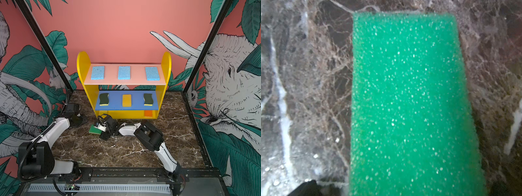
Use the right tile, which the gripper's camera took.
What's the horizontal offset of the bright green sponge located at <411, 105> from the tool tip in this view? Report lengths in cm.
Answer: 0.8 centimeters to the right.
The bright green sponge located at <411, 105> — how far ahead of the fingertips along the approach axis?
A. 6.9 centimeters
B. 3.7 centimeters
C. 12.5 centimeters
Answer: B
